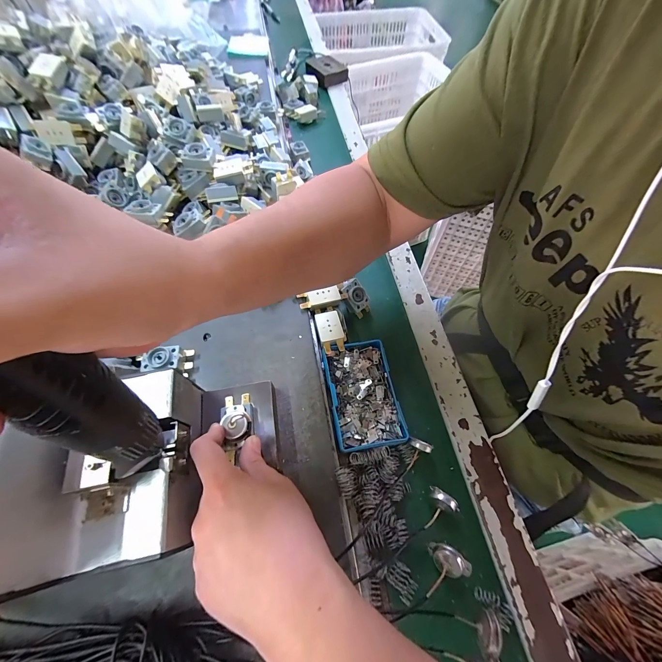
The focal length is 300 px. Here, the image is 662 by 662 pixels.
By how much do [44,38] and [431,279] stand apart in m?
1.116

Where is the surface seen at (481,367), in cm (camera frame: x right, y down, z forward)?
(17.7, 4.2, 35.1)

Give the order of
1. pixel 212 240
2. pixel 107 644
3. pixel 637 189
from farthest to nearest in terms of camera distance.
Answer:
pixel 107 644, pixel 637 189, pixel 212 240

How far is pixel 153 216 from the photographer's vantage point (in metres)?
0.355

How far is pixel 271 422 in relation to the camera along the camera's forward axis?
276mm

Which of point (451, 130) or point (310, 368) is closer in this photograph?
point (451, 130)

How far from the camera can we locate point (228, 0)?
0.921 meters

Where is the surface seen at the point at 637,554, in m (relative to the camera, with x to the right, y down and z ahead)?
(0.631, 0.460, 0.614)

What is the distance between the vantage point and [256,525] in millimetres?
175

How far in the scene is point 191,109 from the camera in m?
0.467

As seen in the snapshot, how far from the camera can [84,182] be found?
1.334 ft

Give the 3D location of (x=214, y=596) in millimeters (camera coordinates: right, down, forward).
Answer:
(-68, 154, 173)

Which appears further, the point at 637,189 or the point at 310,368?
the point at 310,368

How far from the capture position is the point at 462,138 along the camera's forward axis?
0.220m

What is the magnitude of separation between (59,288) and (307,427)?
0.248m

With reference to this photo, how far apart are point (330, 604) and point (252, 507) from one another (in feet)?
0.216

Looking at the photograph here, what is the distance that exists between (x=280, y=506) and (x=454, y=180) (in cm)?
27.2

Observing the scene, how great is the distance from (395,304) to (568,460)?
9.99 inches

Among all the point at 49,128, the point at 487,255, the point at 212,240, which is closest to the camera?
the point at 212,240

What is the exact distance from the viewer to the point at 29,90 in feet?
1.288

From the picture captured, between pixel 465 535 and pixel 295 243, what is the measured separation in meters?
0.298

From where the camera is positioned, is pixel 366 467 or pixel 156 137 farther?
pixel 156 137

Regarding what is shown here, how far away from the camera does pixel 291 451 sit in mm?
287
